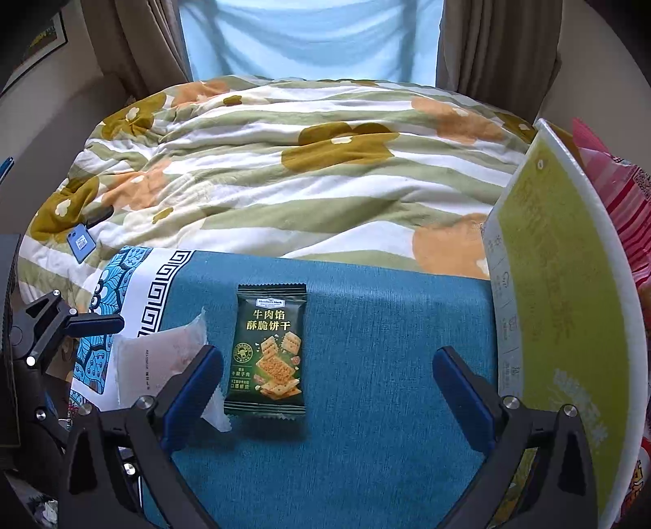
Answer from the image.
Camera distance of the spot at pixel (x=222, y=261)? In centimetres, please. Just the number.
21.5
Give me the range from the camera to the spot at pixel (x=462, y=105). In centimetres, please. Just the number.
65.1
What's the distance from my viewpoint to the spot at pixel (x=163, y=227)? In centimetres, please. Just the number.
46.5
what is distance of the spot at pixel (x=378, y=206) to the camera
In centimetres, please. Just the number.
41.7
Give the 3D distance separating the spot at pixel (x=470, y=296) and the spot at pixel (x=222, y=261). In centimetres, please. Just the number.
21.8
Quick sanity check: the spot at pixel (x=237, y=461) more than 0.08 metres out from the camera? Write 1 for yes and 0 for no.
1
